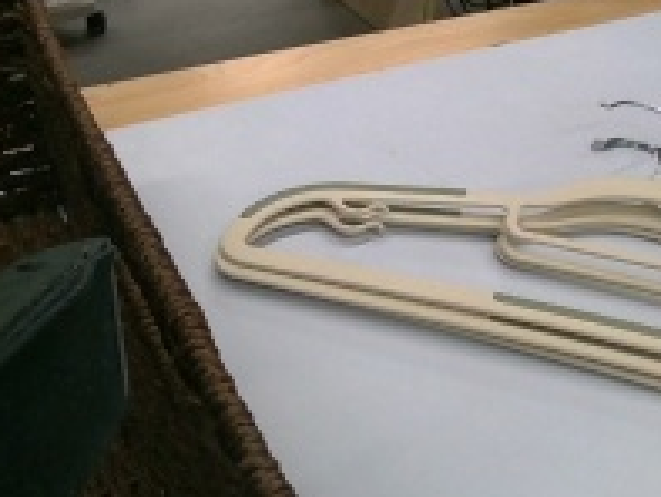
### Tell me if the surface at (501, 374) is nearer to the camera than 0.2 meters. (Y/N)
N

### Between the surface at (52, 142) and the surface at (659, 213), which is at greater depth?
the surface at (659, 213)

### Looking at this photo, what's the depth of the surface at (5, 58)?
0.336 meters

